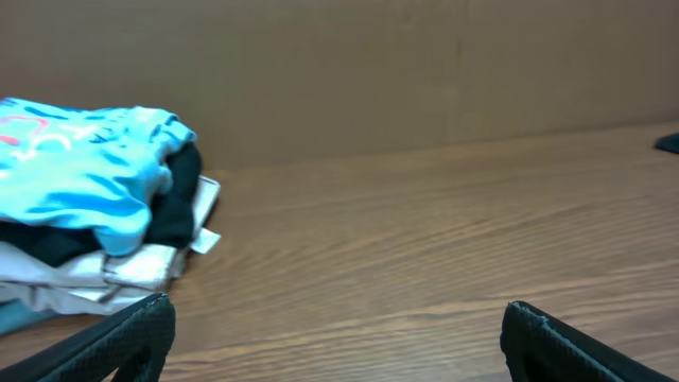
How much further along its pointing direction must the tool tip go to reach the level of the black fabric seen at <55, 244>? ~15.4 centimetres.
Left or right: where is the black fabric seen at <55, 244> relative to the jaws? Left.
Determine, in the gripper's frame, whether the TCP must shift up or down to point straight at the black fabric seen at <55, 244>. Down.
